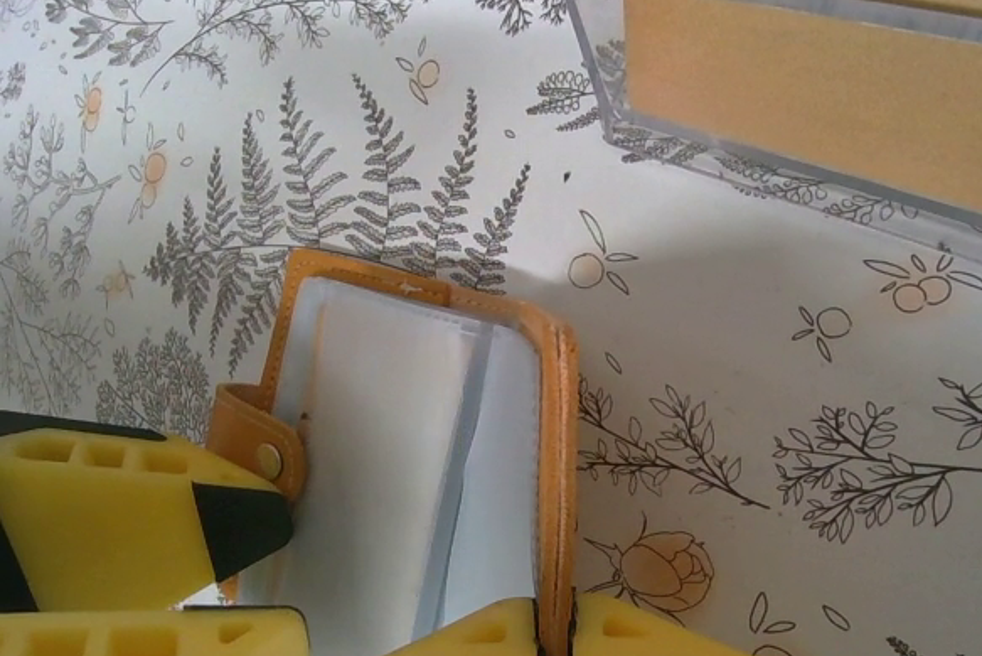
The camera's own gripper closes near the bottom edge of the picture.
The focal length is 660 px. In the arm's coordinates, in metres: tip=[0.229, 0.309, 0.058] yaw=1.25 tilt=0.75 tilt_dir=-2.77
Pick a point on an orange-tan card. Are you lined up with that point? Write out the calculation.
Orange-tan card: at (859, 95)
Where the gripper would land if it went straight down: (665, 579)
Error right in the picture ~ 0.044 m
Error up in the picture ~ 0.078 m
Picture right, in the arm's axes = (cos(yaw), sin(yaw)) = (cos(1.25), sin(1.25)) = (0.315, 0.949)
Picture up, in the arm's axes = (-sin(yaw), cos(yaw)) = (-0.949, 0.315)
Move = error right * picture right + error up * picture up = 0.044 * (0.315, 0.949) + 0.078 * (-0.949, 0.315) = (-0.060, 0.066) m
Target = tip + move = (0.229, 0.309) + (-0.060, 0.066) = (0.169, 0.375) m
Distance to move = sqrt((-0.060)**2 + 0.066**2) = 0.089 m
Lined up (within 0.02 m)? 0.089 >= 0.02, so no
